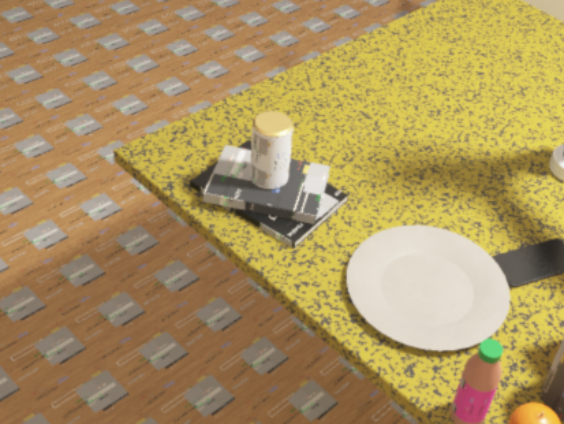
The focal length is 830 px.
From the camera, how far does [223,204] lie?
1.42m

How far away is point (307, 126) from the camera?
1613 millimetres

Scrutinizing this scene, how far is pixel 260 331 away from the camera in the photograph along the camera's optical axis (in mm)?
2291

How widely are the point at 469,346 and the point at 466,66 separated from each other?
79.2cm

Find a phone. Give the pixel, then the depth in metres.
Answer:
[537, 261], 1.373 metres

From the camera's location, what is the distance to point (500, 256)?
137.7 centimetres

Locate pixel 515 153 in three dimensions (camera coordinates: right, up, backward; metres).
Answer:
(0.456, 0.113, -1.594)

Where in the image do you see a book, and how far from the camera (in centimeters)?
[266, 201], 140.2 centimeters

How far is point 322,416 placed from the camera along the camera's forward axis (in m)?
2.11

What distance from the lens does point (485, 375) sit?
1.07 metres

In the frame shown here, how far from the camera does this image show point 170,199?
1447 mm

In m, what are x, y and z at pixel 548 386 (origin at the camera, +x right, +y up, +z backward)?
(0.375, -0.246, -1.156)

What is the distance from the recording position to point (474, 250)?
1.38m

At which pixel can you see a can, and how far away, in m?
(271,149), 1.359 m
